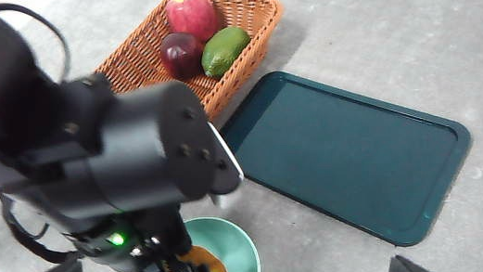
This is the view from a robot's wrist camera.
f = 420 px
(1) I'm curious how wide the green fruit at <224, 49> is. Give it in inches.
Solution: 1.8 inches
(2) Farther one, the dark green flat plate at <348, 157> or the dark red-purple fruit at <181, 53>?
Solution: the dark red-purple fruit
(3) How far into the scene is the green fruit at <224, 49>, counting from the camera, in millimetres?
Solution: 541 millimetres
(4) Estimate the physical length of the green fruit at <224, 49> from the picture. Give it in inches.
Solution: 3.0 inches
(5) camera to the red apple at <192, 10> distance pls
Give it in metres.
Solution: 0.578 metres
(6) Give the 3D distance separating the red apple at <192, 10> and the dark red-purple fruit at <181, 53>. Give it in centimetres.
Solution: 7.1 centimetres
